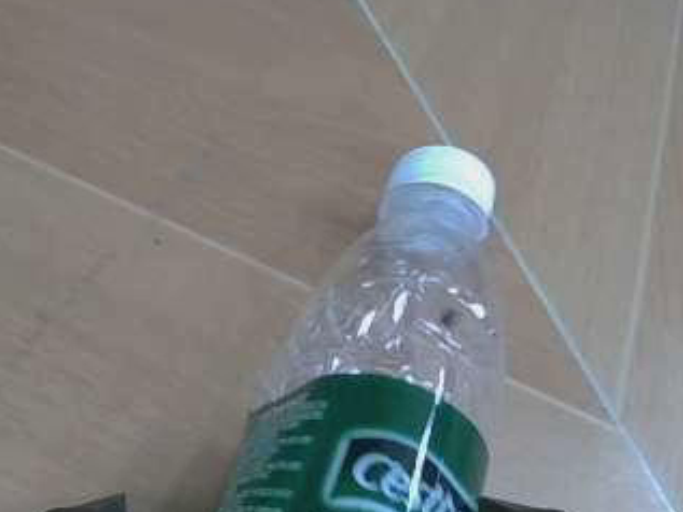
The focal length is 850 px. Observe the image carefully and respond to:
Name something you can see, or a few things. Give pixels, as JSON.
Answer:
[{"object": "clear bottle", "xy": [412, 340]}]

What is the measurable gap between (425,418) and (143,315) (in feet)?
0.328

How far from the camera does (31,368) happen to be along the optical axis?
0.221m

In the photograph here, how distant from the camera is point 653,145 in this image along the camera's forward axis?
347 mm

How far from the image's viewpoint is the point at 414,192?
9.22 inches

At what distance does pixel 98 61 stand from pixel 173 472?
0.145 meters

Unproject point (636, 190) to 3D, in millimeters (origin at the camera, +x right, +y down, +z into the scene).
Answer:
(110, -24, 331)

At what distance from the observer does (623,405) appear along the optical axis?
0.905 ft

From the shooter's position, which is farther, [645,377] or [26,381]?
[645,377]

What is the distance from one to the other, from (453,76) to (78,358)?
184 millimetres

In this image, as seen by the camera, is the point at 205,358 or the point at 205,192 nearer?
the point at 205,358

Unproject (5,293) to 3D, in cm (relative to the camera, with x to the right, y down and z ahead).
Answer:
(-9.5, 1.1, 23.0)

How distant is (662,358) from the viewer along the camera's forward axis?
29.1 centimetres

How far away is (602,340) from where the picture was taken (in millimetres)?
287

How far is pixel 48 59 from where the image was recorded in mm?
278

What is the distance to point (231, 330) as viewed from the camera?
0.247m

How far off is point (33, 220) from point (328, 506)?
0.443 ft

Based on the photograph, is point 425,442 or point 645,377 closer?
point 425,442
